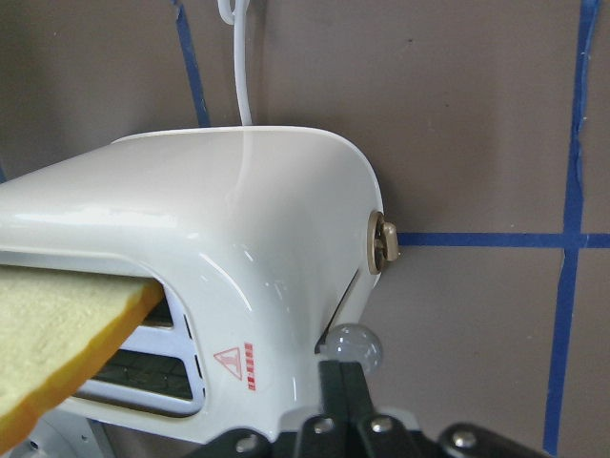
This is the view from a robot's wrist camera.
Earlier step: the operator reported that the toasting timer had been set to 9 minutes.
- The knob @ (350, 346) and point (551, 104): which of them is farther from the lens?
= point (551, 104)
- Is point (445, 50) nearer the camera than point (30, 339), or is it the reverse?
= point (30, 339)
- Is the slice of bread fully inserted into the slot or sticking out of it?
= The slice of bread is sticking out.
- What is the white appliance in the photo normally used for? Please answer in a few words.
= Toasting bread.
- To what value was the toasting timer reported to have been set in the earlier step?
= The toasting timer was reported to have been set to 9 minutes.
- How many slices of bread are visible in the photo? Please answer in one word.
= One.
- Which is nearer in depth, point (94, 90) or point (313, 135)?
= point (313, 135)
